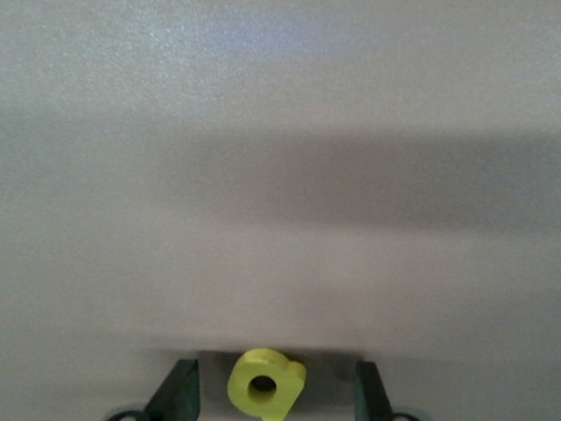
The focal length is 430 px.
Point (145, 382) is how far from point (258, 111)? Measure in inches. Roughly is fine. 4 inches
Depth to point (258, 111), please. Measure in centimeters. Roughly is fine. 14 centimeters
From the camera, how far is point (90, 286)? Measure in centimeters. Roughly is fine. 16 centimeters
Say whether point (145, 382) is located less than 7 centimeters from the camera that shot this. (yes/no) No
